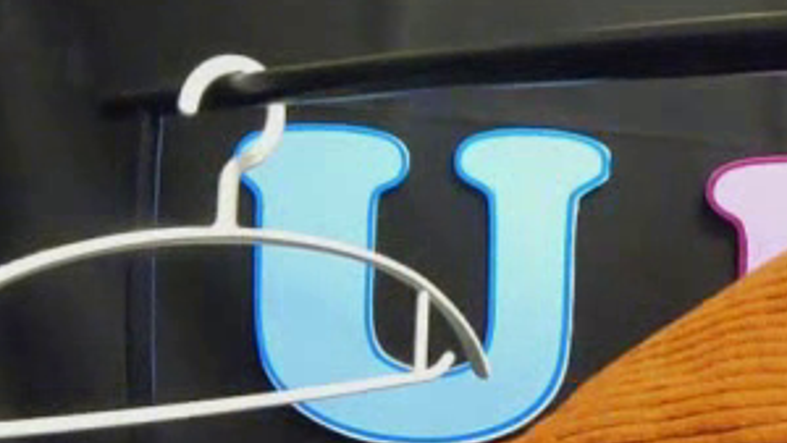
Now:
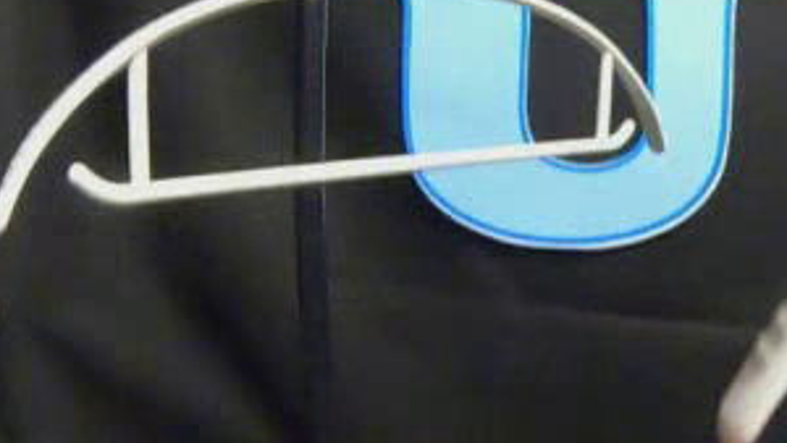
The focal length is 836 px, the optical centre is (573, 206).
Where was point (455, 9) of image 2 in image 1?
[292, 223]
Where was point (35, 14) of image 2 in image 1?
out of view
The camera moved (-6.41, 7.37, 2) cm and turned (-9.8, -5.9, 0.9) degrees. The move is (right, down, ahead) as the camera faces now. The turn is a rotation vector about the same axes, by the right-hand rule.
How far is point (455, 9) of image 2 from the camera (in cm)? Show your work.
Same point in image 1: (292, 223)
Lens distortion: too large to triangulate
Depth by eye ≈ 70.2 cm
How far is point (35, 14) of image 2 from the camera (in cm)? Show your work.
Same point in image 1: out of view, so can't triangulate
Depth by eye ≈ 74.2 cm
